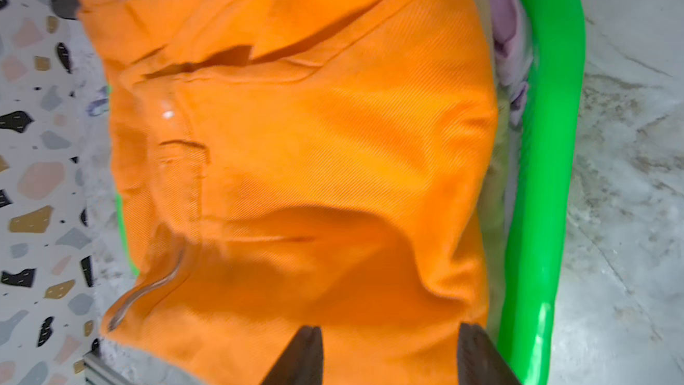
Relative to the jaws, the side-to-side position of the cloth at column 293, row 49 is 46 mm to the left.
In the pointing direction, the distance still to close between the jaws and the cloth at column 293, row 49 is 96 mm.
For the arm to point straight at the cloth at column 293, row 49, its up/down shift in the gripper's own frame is 53 mm up.
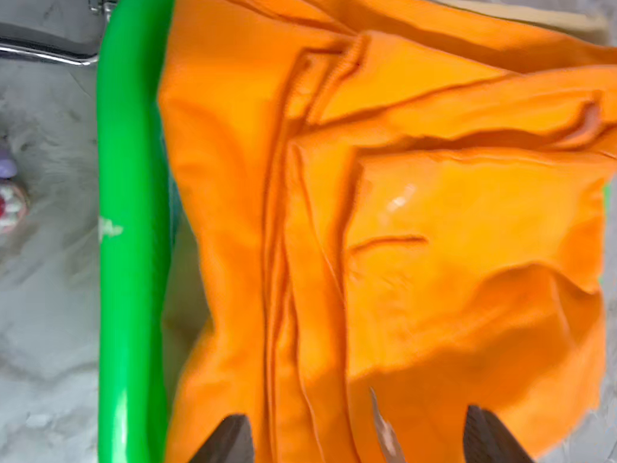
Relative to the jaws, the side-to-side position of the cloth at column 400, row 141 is 18 mm to the right.
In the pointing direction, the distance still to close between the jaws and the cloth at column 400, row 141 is 111 mm.
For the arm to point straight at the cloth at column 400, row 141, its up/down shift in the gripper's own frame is 27 mm up.
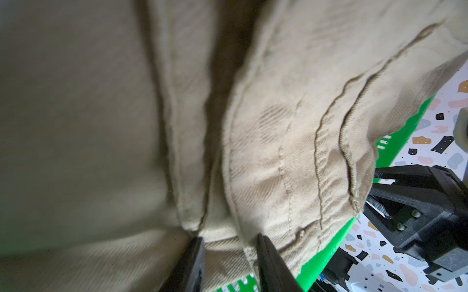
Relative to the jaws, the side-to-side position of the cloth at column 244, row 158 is 6 mm to the right.
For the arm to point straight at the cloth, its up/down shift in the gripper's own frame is 50 mm up.
